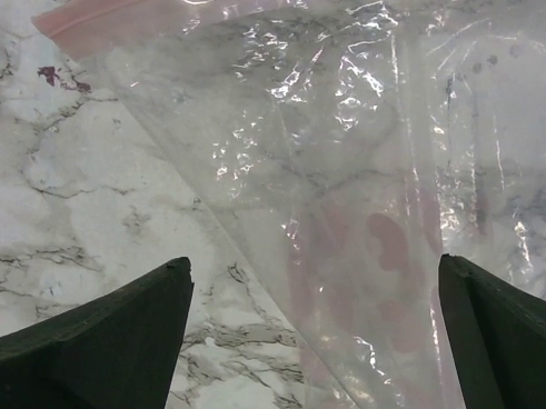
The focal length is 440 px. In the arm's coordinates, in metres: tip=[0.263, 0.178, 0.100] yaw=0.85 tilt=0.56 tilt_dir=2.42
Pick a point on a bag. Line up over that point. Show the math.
Bag: at (376, 108)
Where the gripper would land: (323, 197)
Offset right in the picture ≈ 0.027 m
Offset up in the picture ≈ 0.045 m
Picture right, in the arm's axes = (cos(yaw), sin(yaw)) = (cos(0.85), sin(0.85)) = (0.660, 0.751)
Picture up, in the arm's axes = (-sin(yaw), cos(yaw)) = (-0.751, 0.660)
Move = offset right × picture right + offset up × picture up = 0.027 × (0.660, 0.751) + 0.045 × (-0.751, 0.660) = (-0.016, 0.050) m
New position = tip + move = (0.263, 0.178) + (-0.016, 0.050) = (0.247, 0.228) m
Length of the move = √((-0.016)² + 0.050²) = 0.052 m
Lined up already (within 0.02 m)? 0.052 ≥ 0.02, so no
